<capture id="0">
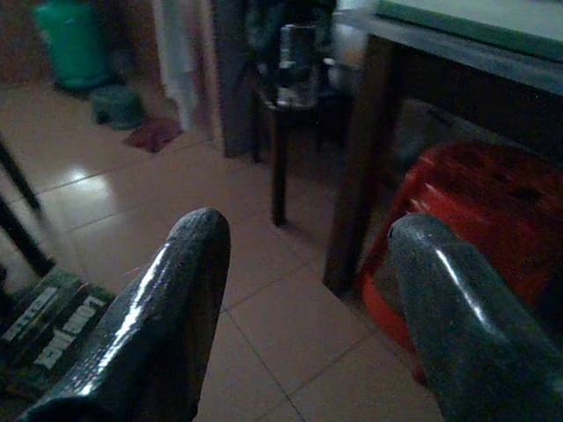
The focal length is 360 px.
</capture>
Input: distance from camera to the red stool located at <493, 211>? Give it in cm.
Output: 56.4 centimetres
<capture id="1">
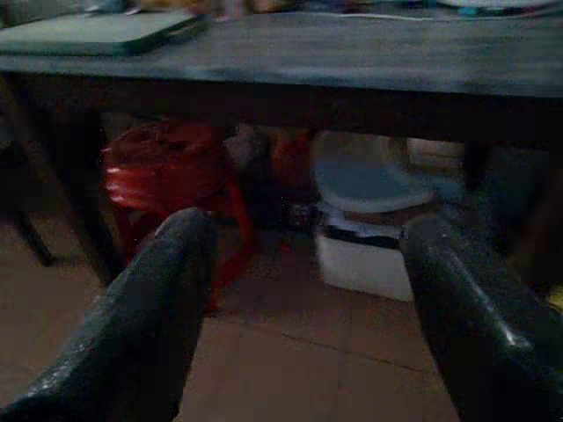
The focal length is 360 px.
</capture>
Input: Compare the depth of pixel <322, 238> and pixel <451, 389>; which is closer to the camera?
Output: pixel <451, 389>
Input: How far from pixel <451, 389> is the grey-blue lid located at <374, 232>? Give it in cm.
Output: 80.2 centimetres
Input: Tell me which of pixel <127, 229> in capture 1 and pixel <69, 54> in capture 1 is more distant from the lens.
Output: pixel <127, 229> in capture 1
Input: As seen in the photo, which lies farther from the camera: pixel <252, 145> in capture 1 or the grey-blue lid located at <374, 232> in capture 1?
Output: pixel <252, 145> in capture 1
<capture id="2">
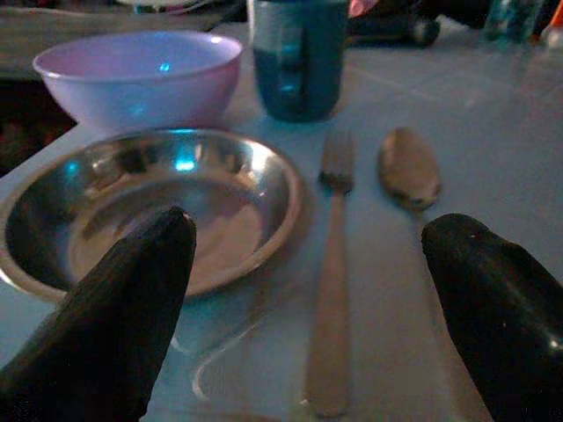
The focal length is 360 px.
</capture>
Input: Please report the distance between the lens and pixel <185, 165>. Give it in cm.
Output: 22.4 centimetres
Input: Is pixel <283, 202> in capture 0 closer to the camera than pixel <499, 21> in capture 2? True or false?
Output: false
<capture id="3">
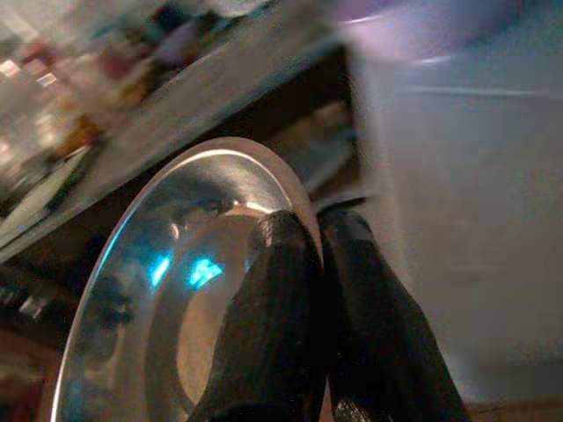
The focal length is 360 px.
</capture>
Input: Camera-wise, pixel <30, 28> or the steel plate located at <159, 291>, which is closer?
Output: the steel plate located at <159, 291>
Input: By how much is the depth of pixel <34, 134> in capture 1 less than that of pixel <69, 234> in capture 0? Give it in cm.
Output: 32.5 centimetres
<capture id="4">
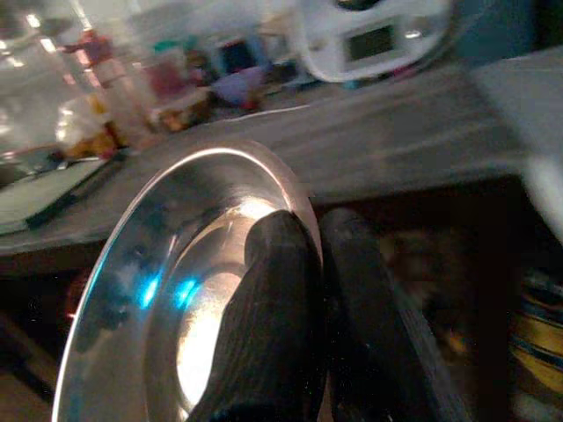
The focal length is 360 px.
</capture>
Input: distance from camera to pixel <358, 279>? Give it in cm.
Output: 6.6 centimetres
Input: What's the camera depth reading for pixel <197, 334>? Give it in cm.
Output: 16.4 centimetres
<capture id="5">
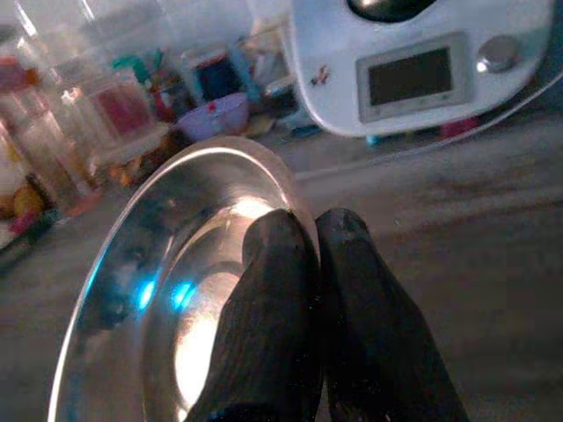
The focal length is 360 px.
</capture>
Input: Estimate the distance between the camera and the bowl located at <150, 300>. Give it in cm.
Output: 18.0 centimetres
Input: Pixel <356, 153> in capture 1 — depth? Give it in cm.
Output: 101.5 centimetres
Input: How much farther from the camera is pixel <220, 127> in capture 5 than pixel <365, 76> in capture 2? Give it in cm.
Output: 17.8 centimetres
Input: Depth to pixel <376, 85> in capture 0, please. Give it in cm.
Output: 55.8 centimetres
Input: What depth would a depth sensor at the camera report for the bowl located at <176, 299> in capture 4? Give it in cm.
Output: 17.9 centimetres
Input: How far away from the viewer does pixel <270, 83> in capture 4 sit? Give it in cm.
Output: 89.3 centimetres
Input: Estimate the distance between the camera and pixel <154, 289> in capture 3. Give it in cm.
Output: 18.6 centimetres
